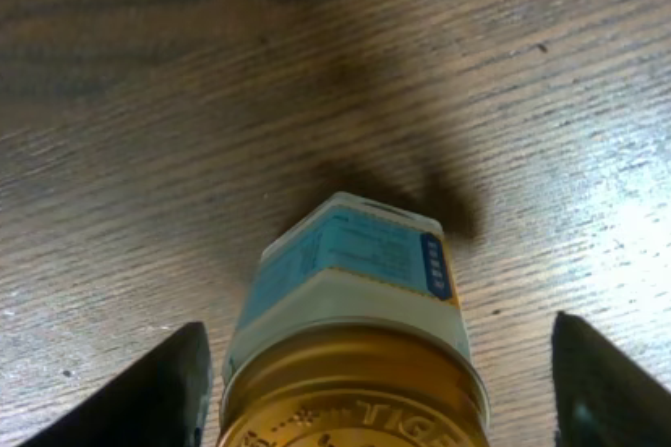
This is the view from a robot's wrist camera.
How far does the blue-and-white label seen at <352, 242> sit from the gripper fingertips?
2.0 cm
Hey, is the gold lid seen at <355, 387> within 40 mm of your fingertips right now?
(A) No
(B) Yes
(B) Yes
